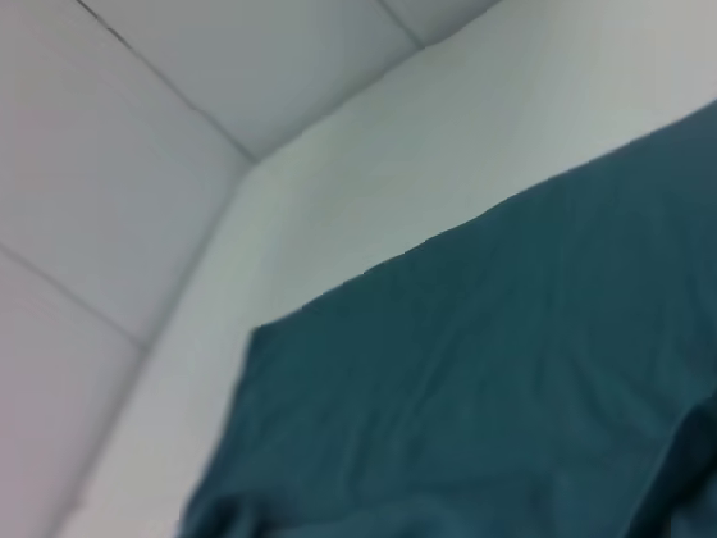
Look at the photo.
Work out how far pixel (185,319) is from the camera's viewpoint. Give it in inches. 39.8 in
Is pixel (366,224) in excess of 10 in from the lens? yes
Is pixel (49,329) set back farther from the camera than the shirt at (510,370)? yes
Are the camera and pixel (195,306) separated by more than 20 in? yes
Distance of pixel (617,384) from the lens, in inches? 16.1 in
